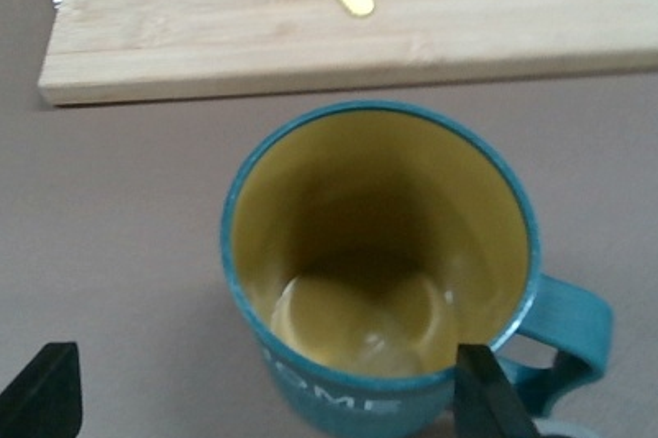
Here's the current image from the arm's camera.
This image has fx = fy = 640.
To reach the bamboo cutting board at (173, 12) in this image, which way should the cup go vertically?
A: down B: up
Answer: B
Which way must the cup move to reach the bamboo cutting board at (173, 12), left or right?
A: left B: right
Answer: A
